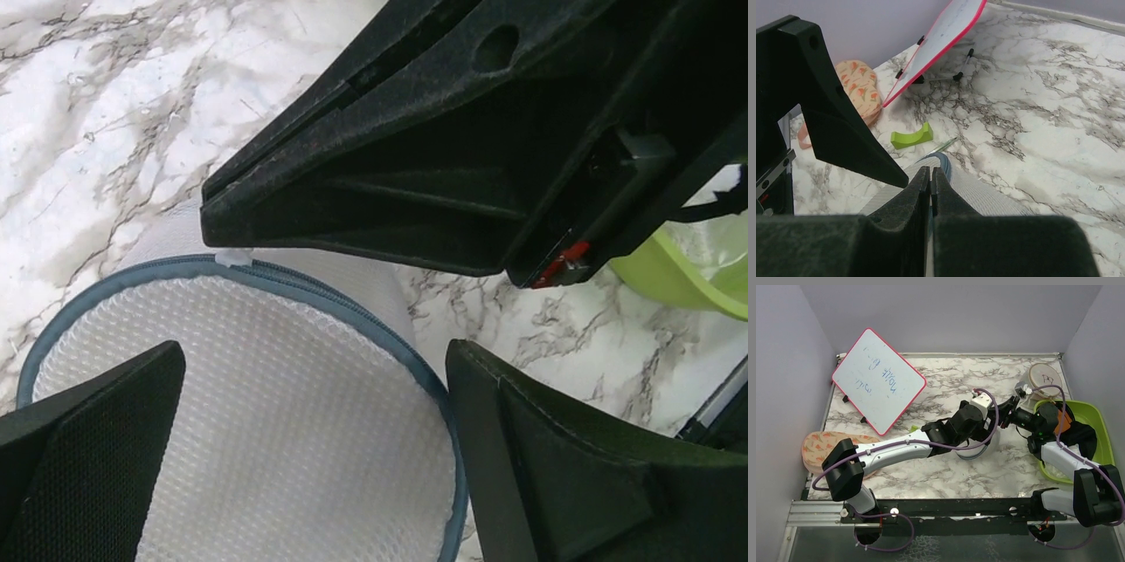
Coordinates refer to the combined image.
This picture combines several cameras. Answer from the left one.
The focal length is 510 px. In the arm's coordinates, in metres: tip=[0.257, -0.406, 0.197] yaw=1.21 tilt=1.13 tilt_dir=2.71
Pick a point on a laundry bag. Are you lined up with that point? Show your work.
Laundry bag: pixel (295, 410)
Spot straight below the gripper: (314, 350)
Offset right in the picture ~ -0.004 m
Offset up in the picture ~ -0.018 m
Picture right, in the arm's axes = (cos(yaw), sin(yaw)) = (cos(1.21), sin(1.21)) = (0.353, 0.936)
Picture up, in the arm's axes = (-sin(yaw), cos(yaw)) = (-0.936, 0.353)
Move = offset right * picture right + offset up * picture up = -0.004 * (0.353, 0.936) + (-0.018) * (-0.936, 0.353) = (0.015, -0.010) m
Target = tip + move = (0.257, -0.406) + (0.015, -0.010) = (0.272, -0.416) m
Distance to move = sqrt(0.015**2 + (-0.010)**2) = 0.018 m
Lined up (within 0.02 m)? 0.018 < 0.02, so yes
